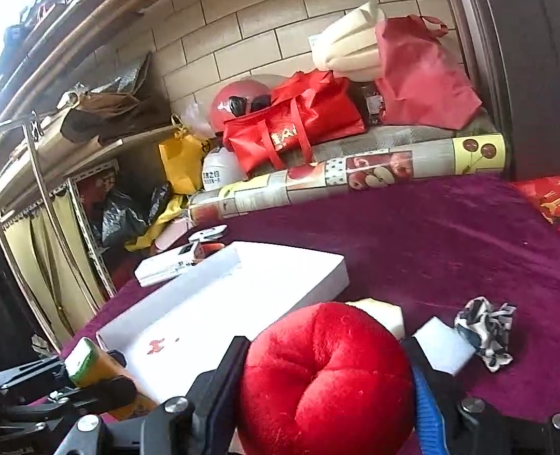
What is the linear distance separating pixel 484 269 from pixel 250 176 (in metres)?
0.74

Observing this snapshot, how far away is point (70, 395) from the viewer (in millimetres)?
139

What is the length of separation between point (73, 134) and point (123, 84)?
41.8cm

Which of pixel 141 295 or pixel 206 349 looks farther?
pixel 141 295

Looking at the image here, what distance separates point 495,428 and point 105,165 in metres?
1.52

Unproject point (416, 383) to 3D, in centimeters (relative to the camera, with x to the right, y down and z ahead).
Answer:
(4.1, 4.7, 8.2)

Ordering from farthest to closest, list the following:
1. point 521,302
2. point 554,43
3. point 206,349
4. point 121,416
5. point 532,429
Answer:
1. point 554,43
2. point 206,349
3. point 521,302
4. point 121,416
5. point 532,429

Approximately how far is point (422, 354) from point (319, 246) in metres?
0.45

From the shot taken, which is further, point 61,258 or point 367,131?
point 61,258

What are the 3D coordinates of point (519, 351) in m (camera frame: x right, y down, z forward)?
(0.210, 0.106, 0.208)

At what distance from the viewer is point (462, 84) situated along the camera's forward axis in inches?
25.42

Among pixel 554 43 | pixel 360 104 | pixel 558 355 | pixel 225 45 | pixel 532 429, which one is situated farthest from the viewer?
pixel 225 45

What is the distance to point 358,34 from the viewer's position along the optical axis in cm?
77.0

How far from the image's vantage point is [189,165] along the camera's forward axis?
1.14m

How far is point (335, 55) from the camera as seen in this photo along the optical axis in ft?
2.74

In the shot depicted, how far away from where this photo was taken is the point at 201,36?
1.16m

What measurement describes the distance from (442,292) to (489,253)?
107 millimetres

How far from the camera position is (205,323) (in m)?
0.43

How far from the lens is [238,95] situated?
101.0 centimetres

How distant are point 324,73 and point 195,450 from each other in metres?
0.92

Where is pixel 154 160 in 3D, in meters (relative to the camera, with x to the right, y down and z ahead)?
(-0.569, -0.306, 1.346)

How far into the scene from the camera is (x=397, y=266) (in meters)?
0.41

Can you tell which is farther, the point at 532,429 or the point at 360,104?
the point at 360,104
